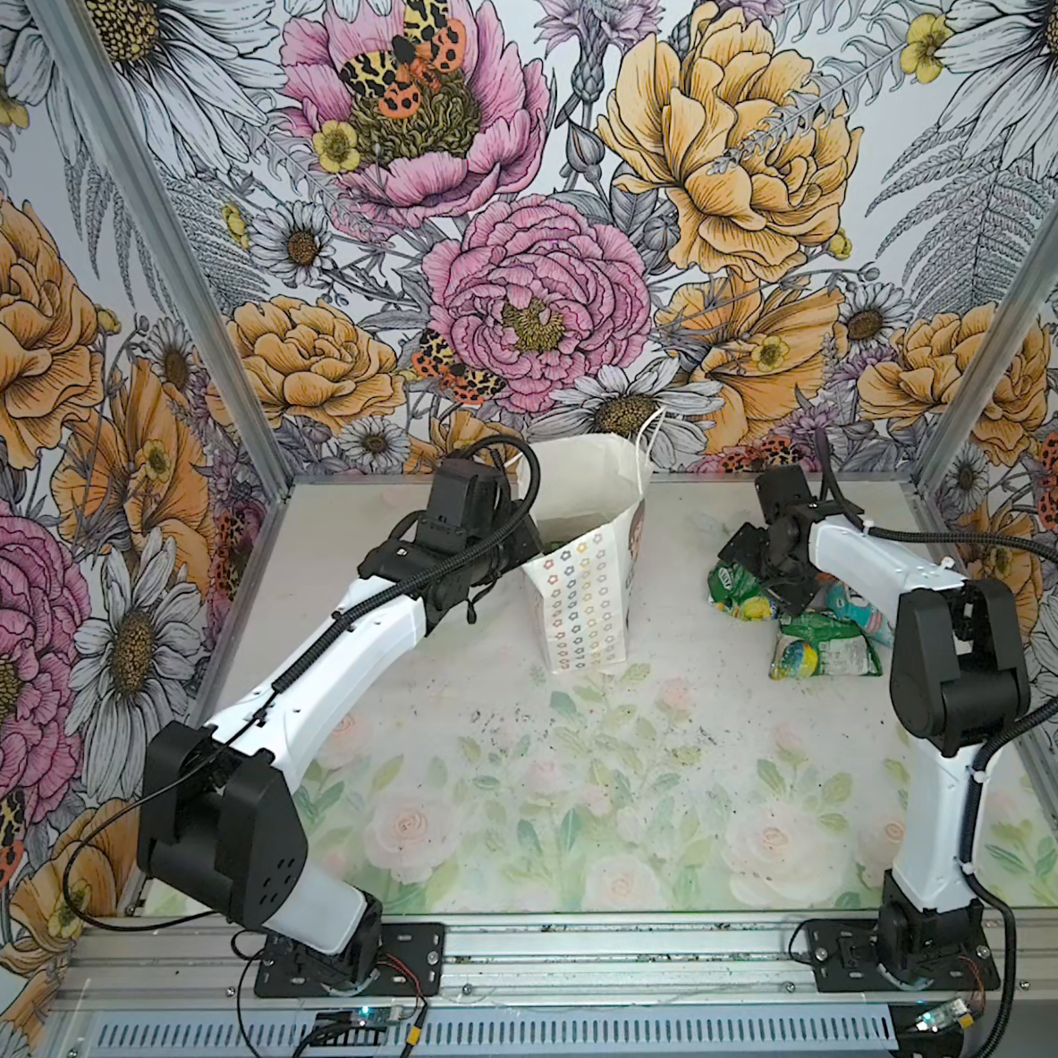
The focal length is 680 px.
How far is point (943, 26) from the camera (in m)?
0.762
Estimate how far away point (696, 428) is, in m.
1.198
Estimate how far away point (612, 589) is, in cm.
88.0
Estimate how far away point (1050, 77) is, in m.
0.799
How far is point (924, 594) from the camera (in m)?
0.579
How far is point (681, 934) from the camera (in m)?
0.788
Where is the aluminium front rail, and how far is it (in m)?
(520, 986), 0.747 m
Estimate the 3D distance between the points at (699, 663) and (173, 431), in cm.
81.9
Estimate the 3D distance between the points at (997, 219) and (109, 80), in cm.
111.8
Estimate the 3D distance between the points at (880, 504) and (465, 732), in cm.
84.2
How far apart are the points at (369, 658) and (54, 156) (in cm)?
69.2
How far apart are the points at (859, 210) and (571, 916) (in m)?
0.973
